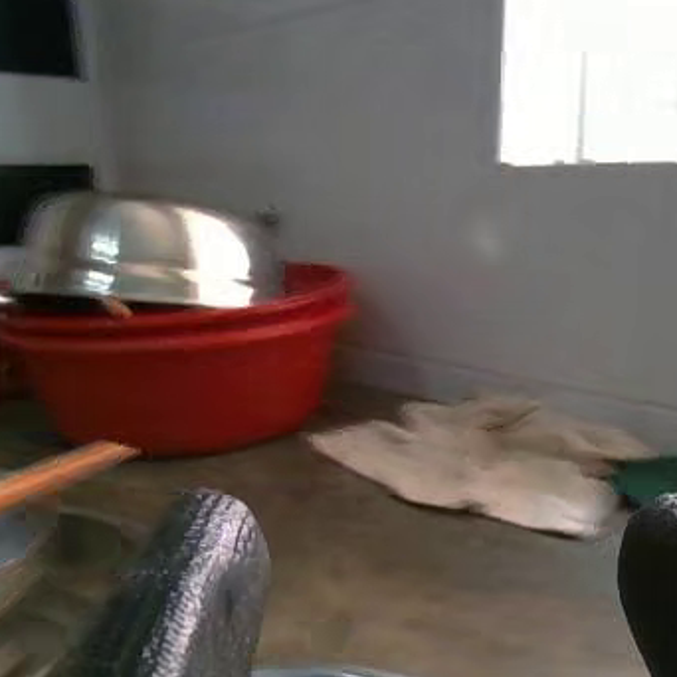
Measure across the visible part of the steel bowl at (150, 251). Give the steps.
Physical size ≈ 17.6 cm
Endpoints: (26, 251), (270, 251)
Size in the image = 270 − 26 = 244 px
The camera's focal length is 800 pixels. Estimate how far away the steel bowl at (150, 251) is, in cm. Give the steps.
Distance = focal length × physical size ÷ size in the image = 800 × 17.6 ÷ 244 = 57.7 cm
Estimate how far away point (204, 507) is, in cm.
9.1
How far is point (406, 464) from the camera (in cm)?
53.0
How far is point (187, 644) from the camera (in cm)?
6.7
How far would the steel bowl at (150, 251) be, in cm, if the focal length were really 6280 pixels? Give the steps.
Distance = focal length × physical size ÷ size in the image = 6280 × 17.6 ÷ 244 = 453.0 cm
